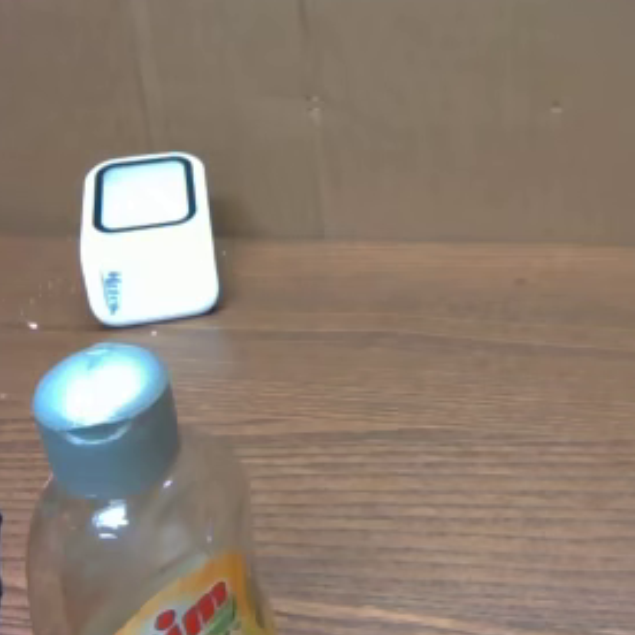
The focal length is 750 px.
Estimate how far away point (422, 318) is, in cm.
51.9
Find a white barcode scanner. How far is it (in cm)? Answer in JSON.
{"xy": [150, 270], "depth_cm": 51.1}
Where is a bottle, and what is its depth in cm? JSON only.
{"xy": [150, 610], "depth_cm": 17.8}
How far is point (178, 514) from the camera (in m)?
0.182
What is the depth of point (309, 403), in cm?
43.5
